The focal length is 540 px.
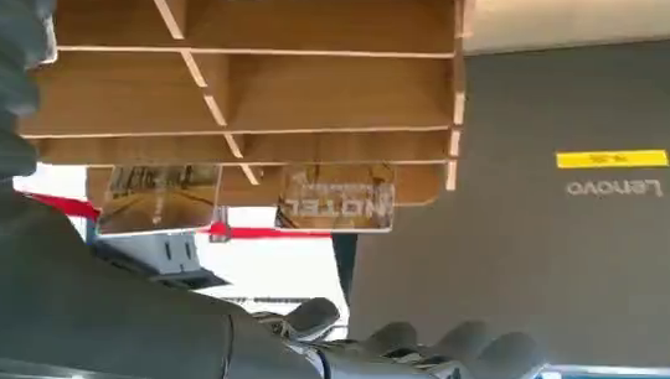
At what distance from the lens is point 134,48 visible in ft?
0.71

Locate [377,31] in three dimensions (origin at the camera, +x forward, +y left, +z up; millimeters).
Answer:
(212, -17, 62)

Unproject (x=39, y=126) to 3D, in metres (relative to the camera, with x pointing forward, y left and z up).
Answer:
(0.265, 0.135, 0.029)

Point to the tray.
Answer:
(247,84)

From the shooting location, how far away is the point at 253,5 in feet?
0.72

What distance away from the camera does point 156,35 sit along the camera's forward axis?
8.58 inches

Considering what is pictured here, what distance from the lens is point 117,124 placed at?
260 millimetres

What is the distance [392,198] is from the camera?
0.26m

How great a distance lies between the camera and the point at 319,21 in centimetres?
21.5

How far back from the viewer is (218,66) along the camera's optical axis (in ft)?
0.82

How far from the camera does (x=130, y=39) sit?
0.720 feet
